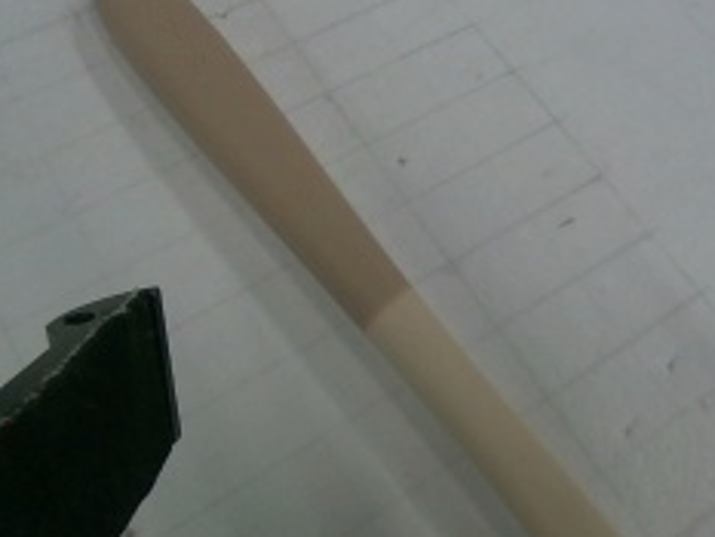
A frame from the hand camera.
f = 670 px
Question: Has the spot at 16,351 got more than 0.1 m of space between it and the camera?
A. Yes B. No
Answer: A.

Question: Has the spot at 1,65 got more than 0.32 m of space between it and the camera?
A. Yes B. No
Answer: B.

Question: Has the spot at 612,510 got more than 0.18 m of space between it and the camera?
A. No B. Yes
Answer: A.

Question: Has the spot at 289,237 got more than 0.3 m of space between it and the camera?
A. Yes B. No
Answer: B.

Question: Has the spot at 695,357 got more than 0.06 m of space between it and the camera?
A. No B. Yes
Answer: B.

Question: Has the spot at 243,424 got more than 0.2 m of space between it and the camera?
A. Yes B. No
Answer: B.

